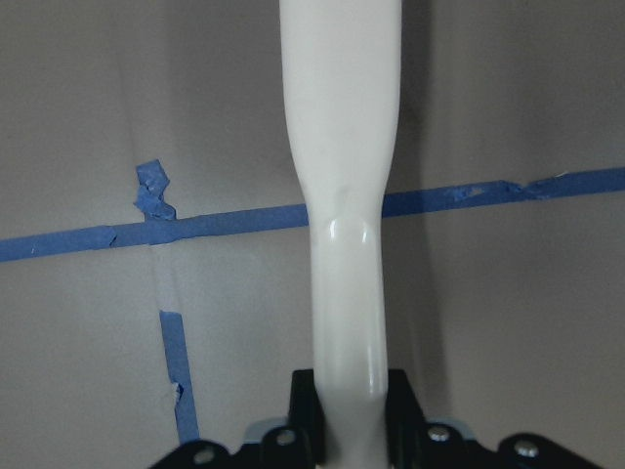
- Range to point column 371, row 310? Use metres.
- 0.139 m
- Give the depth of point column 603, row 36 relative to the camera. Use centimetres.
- 18.9 cm
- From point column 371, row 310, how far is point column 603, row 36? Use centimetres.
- 15.6 cm
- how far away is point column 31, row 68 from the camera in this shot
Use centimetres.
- 19.5 cm
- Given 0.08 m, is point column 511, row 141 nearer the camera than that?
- no
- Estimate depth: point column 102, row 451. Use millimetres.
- 217 mm
